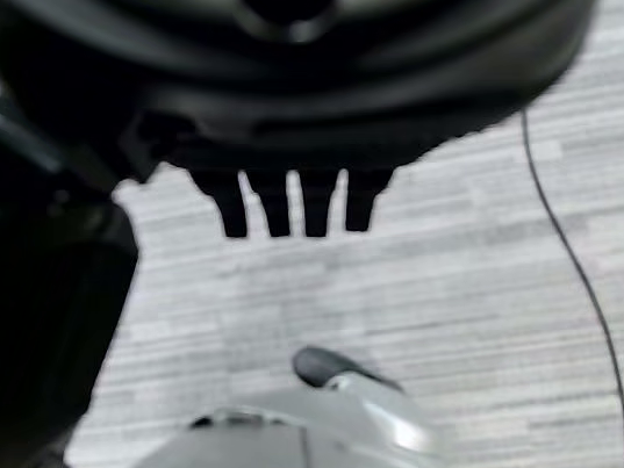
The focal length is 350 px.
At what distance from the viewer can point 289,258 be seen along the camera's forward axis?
671 millimetres

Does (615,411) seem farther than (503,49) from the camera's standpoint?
Yes

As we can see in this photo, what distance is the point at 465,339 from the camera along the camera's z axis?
0.63 meters

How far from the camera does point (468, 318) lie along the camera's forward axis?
25.13 inches

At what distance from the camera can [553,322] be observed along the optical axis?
0.62 m

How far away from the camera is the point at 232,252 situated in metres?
0.65

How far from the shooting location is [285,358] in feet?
2.01

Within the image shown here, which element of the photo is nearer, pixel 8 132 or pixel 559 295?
pixel 8 132

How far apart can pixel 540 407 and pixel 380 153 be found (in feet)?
2.37

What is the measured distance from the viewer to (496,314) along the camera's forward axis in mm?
634

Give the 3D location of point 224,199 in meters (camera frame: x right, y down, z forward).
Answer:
(-0.031, -0.012, 0.125)

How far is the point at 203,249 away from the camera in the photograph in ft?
2.17

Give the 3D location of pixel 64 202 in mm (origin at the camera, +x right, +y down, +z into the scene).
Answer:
(-43, -5, 61)

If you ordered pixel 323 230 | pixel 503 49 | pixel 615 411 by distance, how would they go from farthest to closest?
pixel 615 411
pixel 323 230
pixel 503 49

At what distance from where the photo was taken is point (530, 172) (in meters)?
0.68

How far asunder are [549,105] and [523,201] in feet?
0.69

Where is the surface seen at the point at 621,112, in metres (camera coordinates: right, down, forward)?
(0.591, -0.233, 0.689)

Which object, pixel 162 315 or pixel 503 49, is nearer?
pixel 503 49

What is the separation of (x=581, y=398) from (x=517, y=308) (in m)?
0.18

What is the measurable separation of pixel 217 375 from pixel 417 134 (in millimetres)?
640

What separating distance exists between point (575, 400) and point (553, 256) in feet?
0.81

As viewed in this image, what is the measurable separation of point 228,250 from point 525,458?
24.70 inches

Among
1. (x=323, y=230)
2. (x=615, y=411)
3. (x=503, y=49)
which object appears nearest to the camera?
(x=503, y=49)
